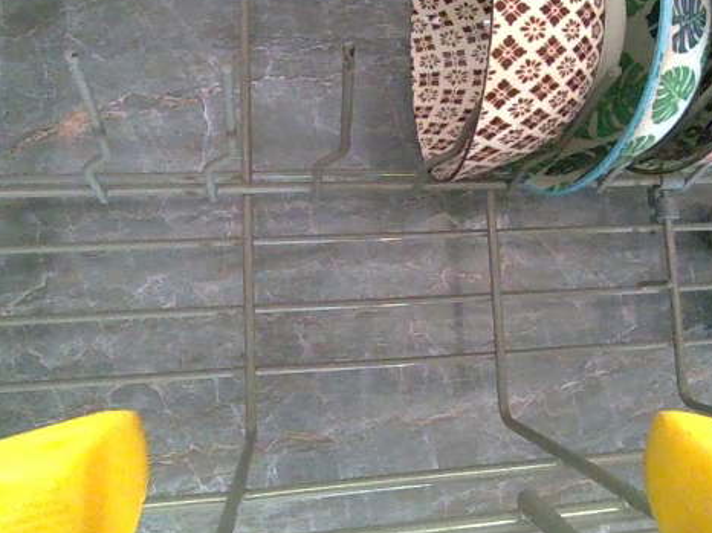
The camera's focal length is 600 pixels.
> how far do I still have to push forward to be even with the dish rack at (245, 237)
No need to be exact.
The dish rack at (245, 237) is 16cm ahead.
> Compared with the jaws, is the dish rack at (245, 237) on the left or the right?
Left!
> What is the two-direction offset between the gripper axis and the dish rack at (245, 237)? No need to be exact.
Move the gripper 6cm to the left and 5cm down.
